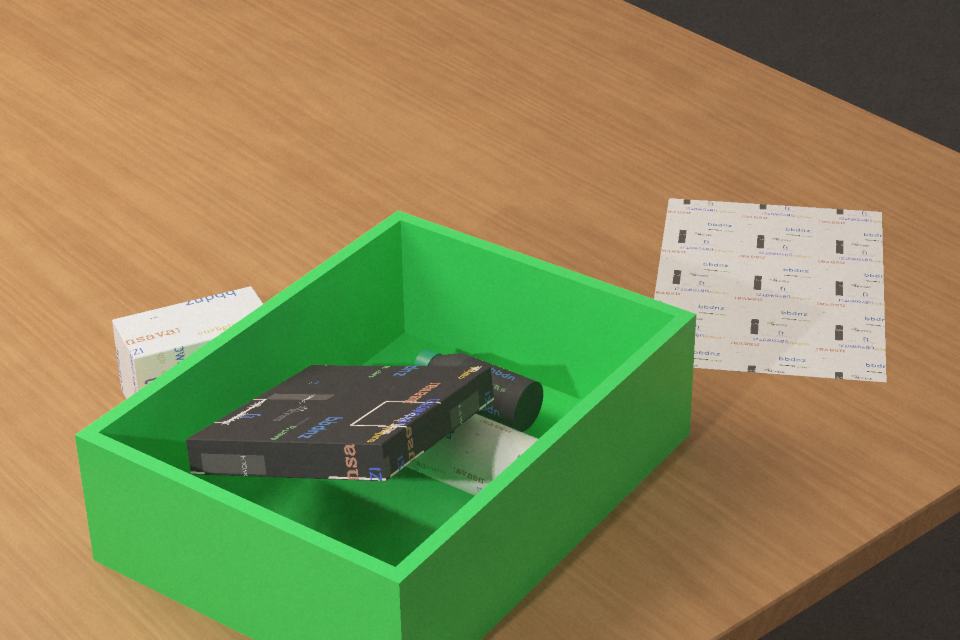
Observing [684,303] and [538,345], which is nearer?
[538,345]

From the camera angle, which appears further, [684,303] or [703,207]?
[703,207]

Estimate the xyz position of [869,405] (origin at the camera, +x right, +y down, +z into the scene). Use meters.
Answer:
(0.332, 0.073, 1.729)

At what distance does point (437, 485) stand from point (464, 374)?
106 millimetres

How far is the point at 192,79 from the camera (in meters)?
2.268

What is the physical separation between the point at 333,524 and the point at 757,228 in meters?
0.598

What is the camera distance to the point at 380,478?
56.61 inches

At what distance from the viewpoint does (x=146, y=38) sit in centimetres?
236.0

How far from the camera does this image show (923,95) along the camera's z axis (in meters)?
3.894

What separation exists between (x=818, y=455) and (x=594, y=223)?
41.6 cm

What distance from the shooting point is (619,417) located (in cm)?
157.0

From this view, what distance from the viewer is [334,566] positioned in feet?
4.566

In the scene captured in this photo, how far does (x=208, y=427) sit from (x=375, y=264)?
11.36 inches

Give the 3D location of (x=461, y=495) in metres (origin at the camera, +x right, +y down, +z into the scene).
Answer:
(-0.015, 0.141, 1.627)

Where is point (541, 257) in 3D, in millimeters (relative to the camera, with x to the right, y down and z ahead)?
(59, -60, 1939)

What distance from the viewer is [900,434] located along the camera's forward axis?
1694 millimetres

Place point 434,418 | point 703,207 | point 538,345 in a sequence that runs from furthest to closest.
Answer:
point 703,207, point 538,345, point 434,418

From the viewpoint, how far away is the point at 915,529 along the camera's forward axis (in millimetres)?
1615

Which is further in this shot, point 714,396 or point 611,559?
point 714,396

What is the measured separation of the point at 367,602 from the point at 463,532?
0.083 m

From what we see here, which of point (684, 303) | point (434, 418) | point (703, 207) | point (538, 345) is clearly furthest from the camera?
point (703, 207)

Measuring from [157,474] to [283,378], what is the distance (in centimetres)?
24.2

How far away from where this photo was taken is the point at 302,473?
1463 millimetres
